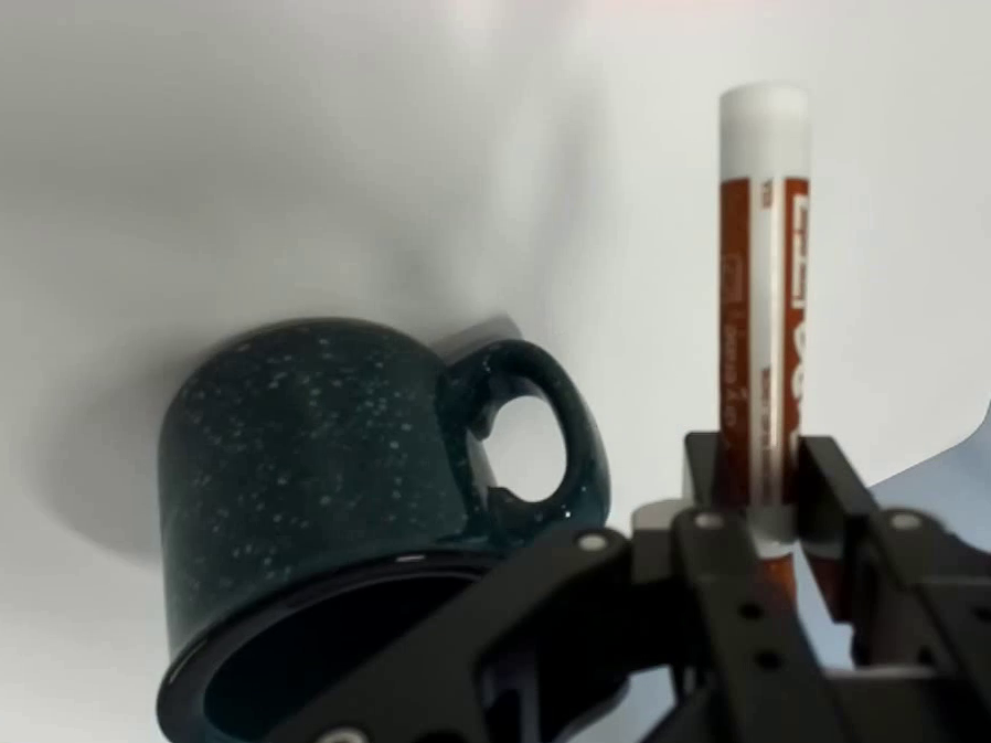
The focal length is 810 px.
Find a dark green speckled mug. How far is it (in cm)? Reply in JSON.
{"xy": [337, 511], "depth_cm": 19.4}
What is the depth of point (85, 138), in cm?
18.3
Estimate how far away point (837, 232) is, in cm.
30.3
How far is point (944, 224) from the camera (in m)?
0.326
